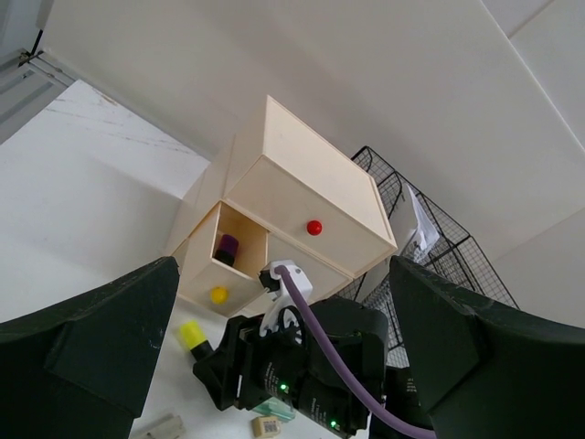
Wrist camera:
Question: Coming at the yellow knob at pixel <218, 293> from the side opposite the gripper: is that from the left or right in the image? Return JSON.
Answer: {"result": "left"}

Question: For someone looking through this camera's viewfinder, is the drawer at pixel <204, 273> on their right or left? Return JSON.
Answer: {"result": "left"}

